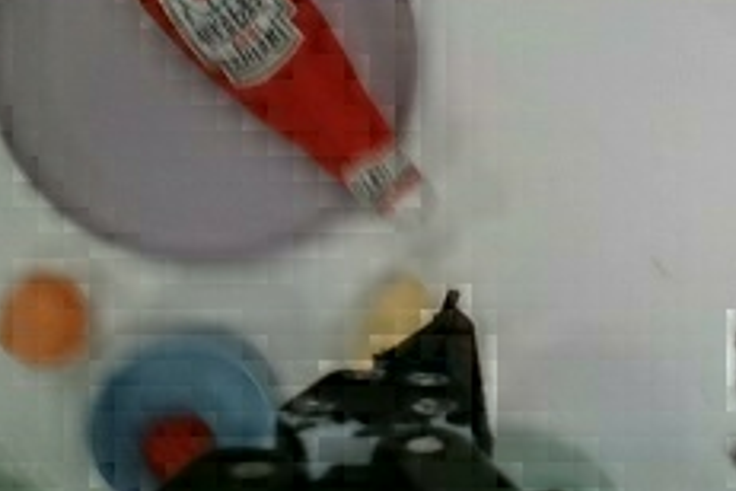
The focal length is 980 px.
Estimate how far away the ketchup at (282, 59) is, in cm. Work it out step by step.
Physical size ≈ 6.4 cm
Edges: (241, 101), (324, 18)
Size in pixels = √((324 − 241)² + (101 − 18)²) = 117 px
Depth = focal length × physical size / size in pixels = 980 × 6.4 / 117 = 53.6 cm
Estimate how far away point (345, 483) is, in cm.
11.3
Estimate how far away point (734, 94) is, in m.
0.578
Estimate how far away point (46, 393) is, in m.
0.566
